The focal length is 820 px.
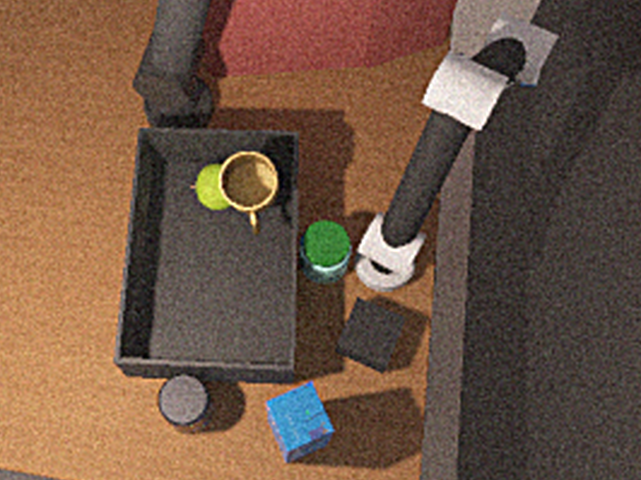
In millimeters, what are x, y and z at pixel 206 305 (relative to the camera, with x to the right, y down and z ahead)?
(-188, 105, 1321)

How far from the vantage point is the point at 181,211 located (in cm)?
137.3

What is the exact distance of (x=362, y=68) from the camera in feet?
4.88

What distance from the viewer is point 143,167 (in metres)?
1.31

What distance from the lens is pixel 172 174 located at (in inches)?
54.89

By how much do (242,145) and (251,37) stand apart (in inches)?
7.41

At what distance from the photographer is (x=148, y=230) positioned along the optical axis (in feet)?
4.46

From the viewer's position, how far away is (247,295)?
1330 mm

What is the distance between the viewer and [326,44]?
4.611 feet

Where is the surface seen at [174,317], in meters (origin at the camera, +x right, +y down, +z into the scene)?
(-0.237, 0.124, 1.311)

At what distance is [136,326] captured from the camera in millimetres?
1302

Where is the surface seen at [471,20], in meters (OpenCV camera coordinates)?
(0.457, -0.677, 2.547)

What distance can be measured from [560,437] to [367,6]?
741mm

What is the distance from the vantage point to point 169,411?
3.797ft
